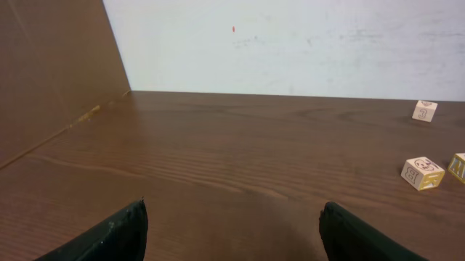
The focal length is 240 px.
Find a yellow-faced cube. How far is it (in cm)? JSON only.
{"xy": [422, 173], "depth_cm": 29.7}
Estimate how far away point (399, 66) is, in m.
0.503
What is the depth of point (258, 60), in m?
0.587
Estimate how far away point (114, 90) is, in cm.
69.0
